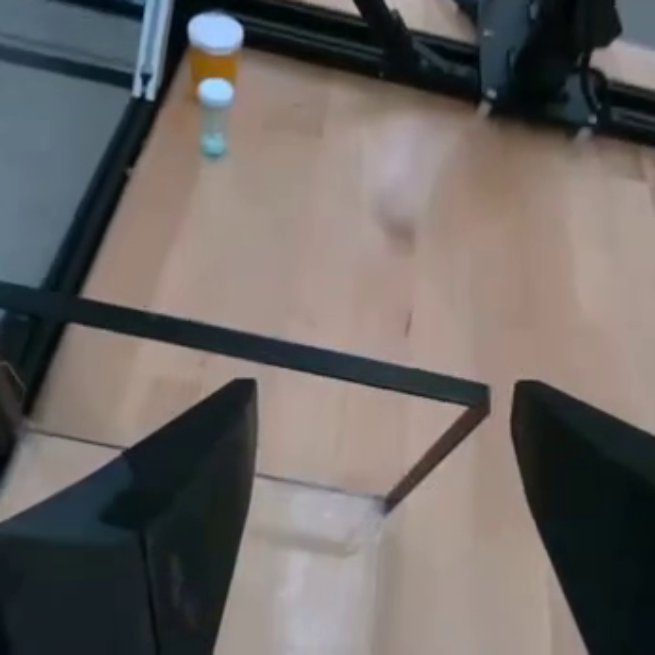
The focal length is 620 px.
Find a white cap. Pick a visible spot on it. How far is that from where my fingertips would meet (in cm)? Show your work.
Where the fingertips would meet: at (384, 416), depth: about 10.9 cm
White cap: at (214, 31), depth: about 50.8 cm
Ahead = object depth - fingertip depth = 50.8 - 10.9 = 39.9 cm
Right of the fingertips: about -10.2 cm
Down from the fingertips: about -25.0 cm
Total distance = sqrt(ahead^2 + right^2 + down^2) = sqrt(39.9^2 + (-10.2)^2 + (-25.0)^2) = 48.2 cm
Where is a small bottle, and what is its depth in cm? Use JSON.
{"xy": [214, 87], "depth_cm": 47.7}
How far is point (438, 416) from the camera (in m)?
0.427
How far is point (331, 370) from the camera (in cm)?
22.4
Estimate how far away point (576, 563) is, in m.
0.085
